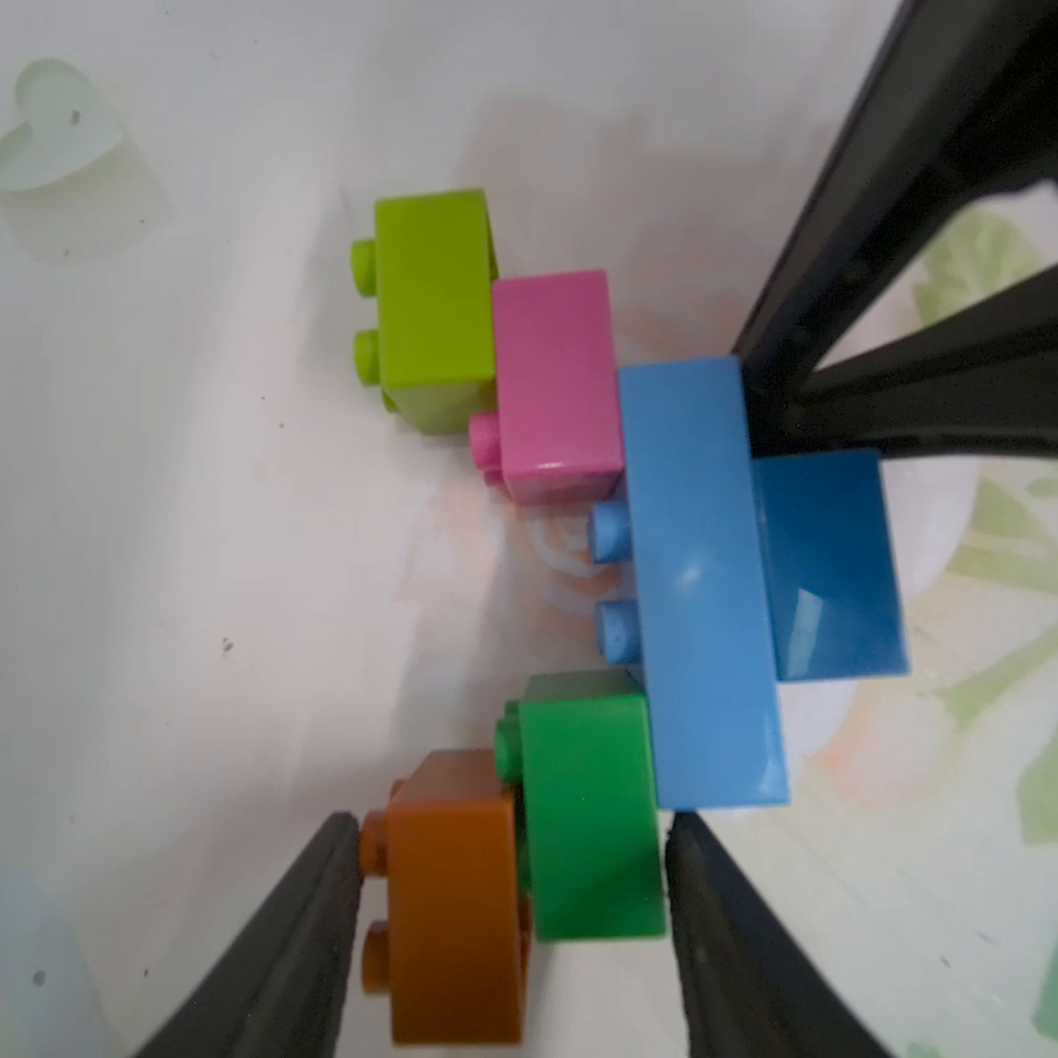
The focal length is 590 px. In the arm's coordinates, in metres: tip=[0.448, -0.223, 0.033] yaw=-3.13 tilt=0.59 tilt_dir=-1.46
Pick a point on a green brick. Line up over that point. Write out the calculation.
Green brick: pixel (574, 733)
Spot straight below the gripper: (518, 847)
Error right in the image ~ 0.009 m
Error up in the image ~ 0.018 m
Image right, in the arm's axes = (cos(yaw), sin(yaw)) = (cos(-3.13), sin(-3.13)) = (-1.000, -0.012)
Image up, in the arm's axes = (-sin(yaw), cos(yaw)) = (0.012, -1.000)
Move = error right * image right + error up * image up = 0.009 * (-1.000, -0.012) + 0.018 * (0.012, -1.000) = (-0.009, -0.018) m
New position = tip + move = (0.448, -0.223) + (-0.009, -0.018) = (0.439, -0.241) m
Length of the move = sqrt((-0.009)**2 + (-0.018)**2) = 0.02012 m
Lined up before the move (within 0.02 m)? 0.02012 >= 0.02, so no
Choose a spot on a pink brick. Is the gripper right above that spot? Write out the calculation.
Pink brick: pixel (545, 446)
Spot straight below the gripper: (518, 847)
Error right in the image ~ 0.005 m
Error up in the image ~ 0.062 m
Image right, in the arm's axes = (cos(yaw), sin(yaw)) = (cos(-3.13), sin(-3.13)) = (-1.000, -0.012)
Image up, in the arm's axes = (-sin(yaw), cos(yaw)) = (0.012, -1.000)
Move = error right * image right + error up * image up = 0.005 * (-1.000, -0.012) + 0.062 * (0.012, -1.000) = (-0.004, -0.062) m
New position = tip + move = (0.448, -0.223) + (-0.004, -0.062) = (0.444, -0.285) m
Length of the move = sqrt((-0.004)**2 + (-0.062)**2) = 0.062 m
Lined up (within 0.02 m)? 0.062 >= 0.02, so no
